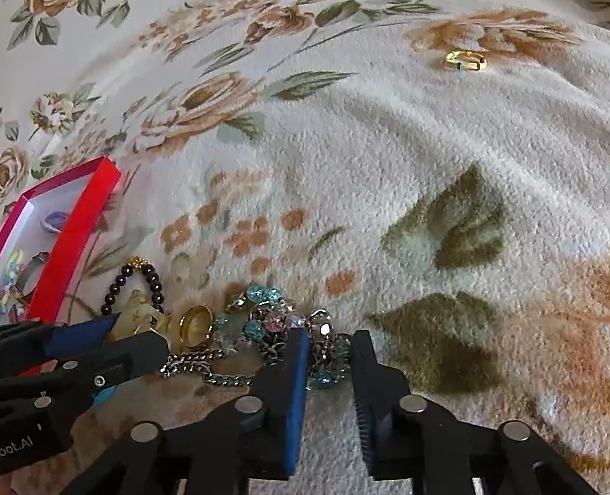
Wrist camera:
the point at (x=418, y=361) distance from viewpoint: 0.114 m
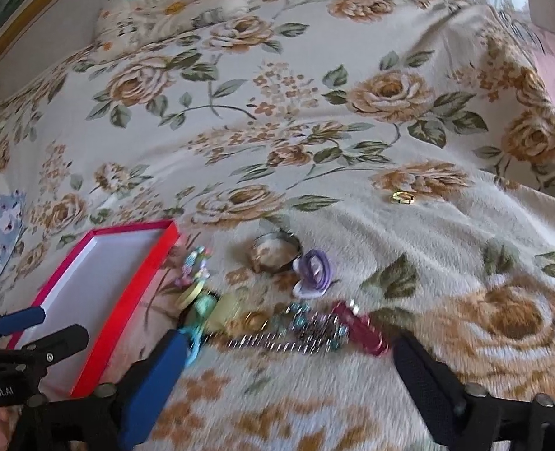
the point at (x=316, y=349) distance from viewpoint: 0.203 m
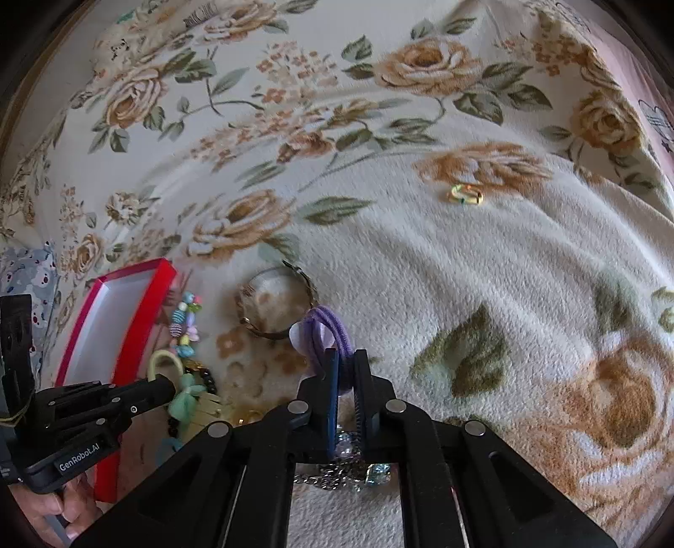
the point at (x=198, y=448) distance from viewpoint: 0.052 m
